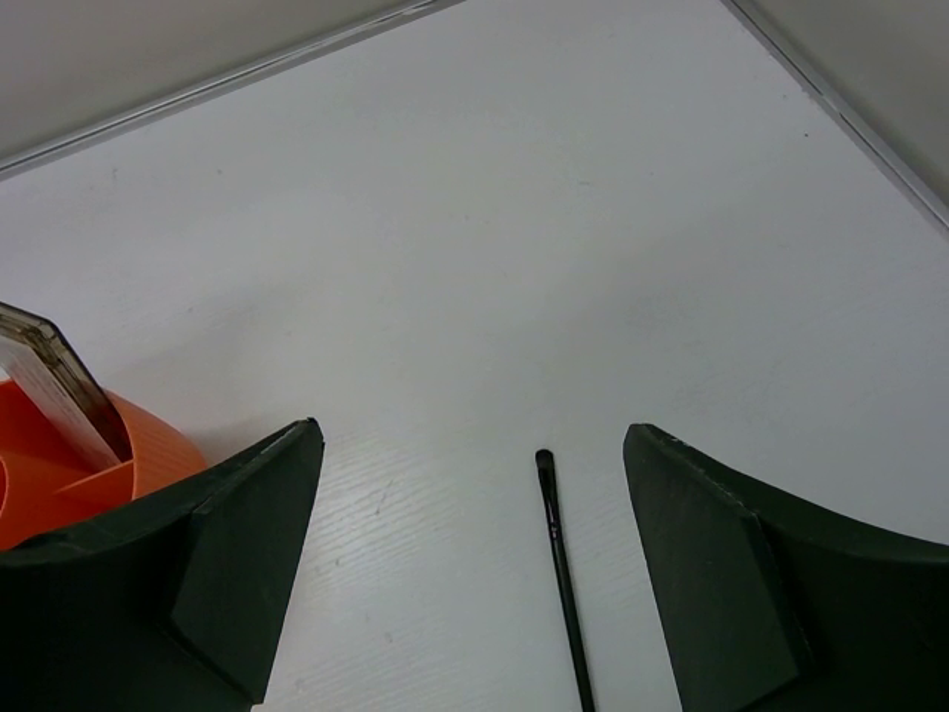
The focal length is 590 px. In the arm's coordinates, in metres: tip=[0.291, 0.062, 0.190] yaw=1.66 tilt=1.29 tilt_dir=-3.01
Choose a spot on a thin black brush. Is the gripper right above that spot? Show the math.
Thin black brush: pixel (561, 577)
Where the gripper would land: (527, 537)
Gap right in the image ~ 0.017 m
Gap up in the image ~ -0.022 m
Image right, in the arm's axes = (cos(yaw), sin(yaw)) = (cos(1.66), sin(1.66)) = (-0.089, 0.996)
Image up, in the arm's axes = (-sin(yaw), cos(yaw)) = (-0.996, -0.089)
Move = gap right * image right + gap up * image up = 0.017 * (-0.089, 0.996) + (-0.022) * (-0.996, -0.089) = (0.020, 0.019) m
Goal = tip + move = (0.291, 0.062) + (0.020, 0.019) = (0.311, 0.081) m
Distance to move = sqrt(0.020**2 + 0.019**2) = 0.028 m
Lined up (within 0.02 m)? 0.028 >= 0.02, so no
